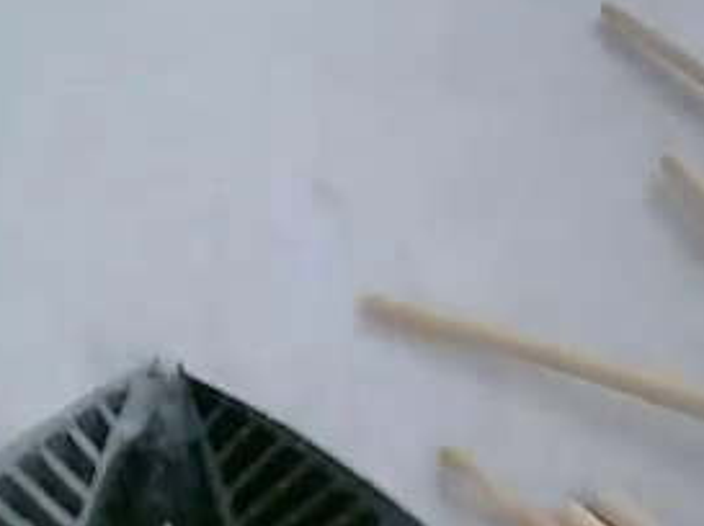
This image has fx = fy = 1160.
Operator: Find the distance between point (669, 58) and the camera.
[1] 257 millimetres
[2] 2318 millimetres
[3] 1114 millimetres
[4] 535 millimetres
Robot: 1
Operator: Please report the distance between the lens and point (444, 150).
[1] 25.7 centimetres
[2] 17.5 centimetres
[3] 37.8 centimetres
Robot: 1
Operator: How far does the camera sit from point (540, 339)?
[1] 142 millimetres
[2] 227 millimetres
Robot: 2
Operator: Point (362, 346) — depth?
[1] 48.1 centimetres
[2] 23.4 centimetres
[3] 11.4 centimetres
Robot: 2
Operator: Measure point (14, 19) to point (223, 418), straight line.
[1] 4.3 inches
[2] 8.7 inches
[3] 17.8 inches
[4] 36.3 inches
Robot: 2
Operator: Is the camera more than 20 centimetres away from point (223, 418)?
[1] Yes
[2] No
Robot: 2
